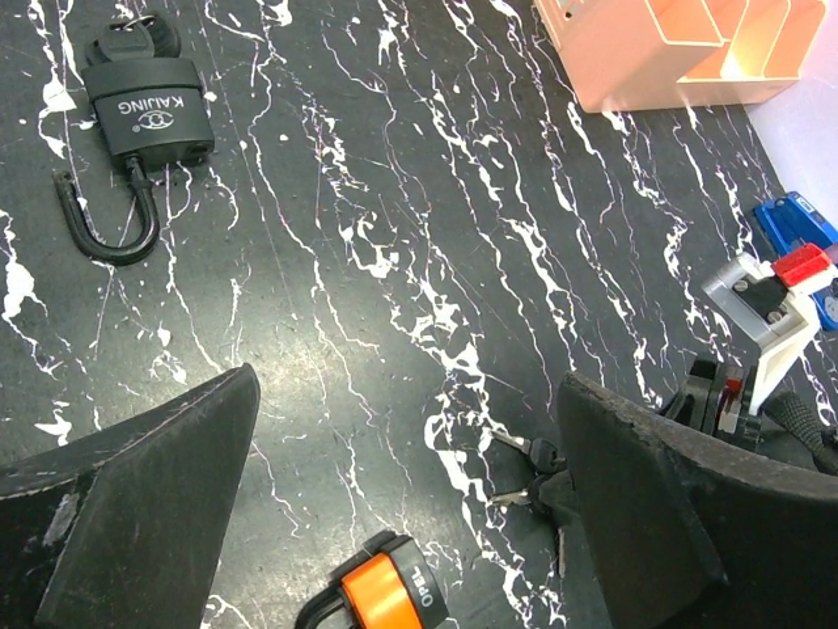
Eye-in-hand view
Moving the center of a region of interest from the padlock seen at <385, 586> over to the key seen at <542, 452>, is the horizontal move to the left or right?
right
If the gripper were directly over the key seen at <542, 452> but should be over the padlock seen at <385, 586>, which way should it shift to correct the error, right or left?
left
